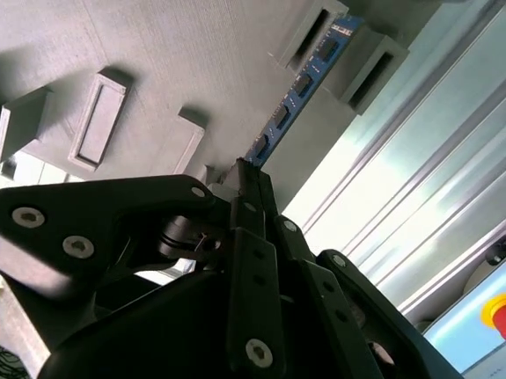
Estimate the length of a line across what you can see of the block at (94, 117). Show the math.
Actual size ≈ 1.7 cm
Edge pixels: (84, 113), (114, 125)
Size in pixels = sqrt((114 - 84)^2 + (125 - 113)^2) = 32 px
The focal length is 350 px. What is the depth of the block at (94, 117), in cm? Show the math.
Depth = focal length * actual size / size in pixels = 350 * 1.7 / 32 = 18.6 cm
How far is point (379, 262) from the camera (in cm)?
26.1
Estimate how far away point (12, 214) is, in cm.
7.2
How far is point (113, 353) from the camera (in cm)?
5.9
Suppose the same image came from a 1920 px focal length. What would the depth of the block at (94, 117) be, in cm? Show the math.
Depth = focal length * actual size / size in pixels = 1920 * 1.7 / 32 = 102.0 cm
